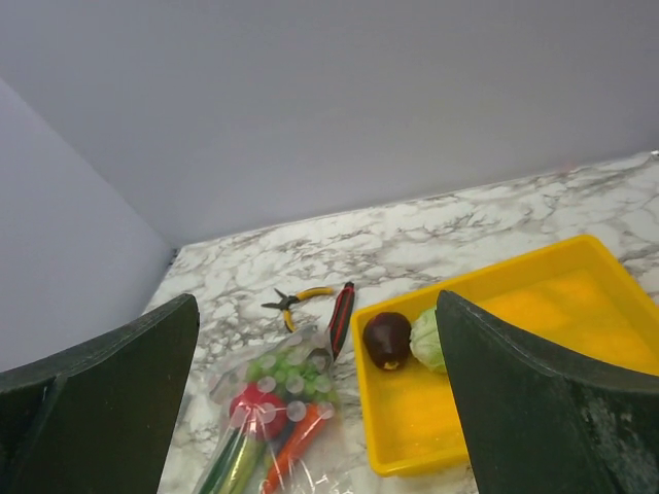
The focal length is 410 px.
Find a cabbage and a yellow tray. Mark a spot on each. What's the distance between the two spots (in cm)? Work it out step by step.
Cabbage: at (424, 340), depth ≈ 54.2 cm
Yellow tray: at (566, 292), depth ≈ 58.5 cm
Gap across the image ≈ 22.6 cm
Depth gap = 58.5 − 54.2 = 4.3 cm
Distance = √(gap across the image² + depth gap²) = √(22.6² + 4.3²) = 23.0 cm
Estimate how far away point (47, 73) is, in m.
0.829
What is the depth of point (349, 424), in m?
0.586
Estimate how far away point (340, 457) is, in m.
0.558
